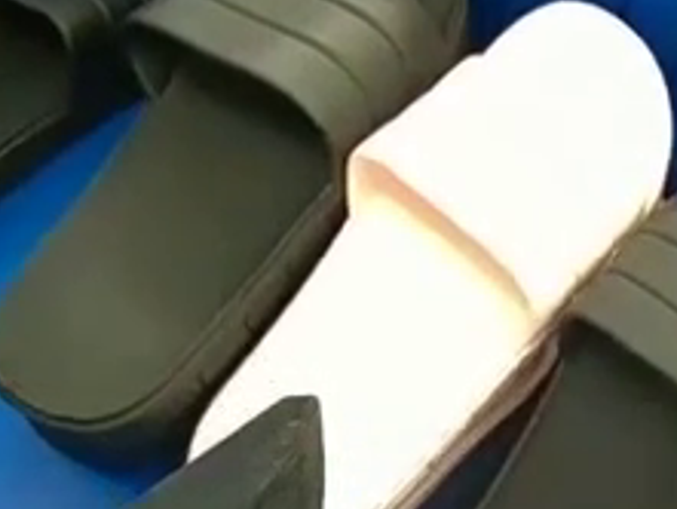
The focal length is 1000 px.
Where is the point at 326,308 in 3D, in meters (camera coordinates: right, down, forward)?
(-0.003, 0.020, 0.370)

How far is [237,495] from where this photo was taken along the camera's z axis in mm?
81

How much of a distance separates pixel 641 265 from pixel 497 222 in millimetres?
53

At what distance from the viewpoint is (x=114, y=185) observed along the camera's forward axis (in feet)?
1.337

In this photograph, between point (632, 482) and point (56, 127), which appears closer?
point (632, 482)

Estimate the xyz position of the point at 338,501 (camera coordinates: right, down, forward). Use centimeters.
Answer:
(0.1, 8.5, 34.7)

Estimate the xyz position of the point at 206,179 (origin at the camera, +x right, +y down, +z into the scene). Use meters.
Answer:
(-0.050, -0.029, 0.399)

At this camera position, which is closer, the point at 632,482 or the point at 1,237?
the point at 632,482

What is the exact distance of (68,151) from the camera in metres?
0.523

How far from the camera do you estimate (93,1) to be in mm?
487

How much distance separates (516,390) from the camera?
0.378m

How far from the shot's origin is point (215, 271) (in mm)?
382

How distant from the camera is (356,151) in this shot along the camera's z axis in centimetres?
36.6

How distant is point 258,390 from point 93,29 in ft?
0.705

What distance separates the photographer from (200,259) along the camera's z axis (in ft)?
1.265

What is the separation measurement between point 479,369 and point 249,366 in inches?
3.31

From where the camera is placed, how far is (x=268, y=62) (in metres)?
0.381

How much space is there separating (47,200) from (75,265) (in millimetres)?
130

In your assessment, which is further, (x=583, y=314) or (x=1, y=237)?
(x=1, y=237)

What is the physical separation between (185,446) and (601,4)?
0.249 m

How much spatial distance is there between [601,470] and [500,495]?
37mm
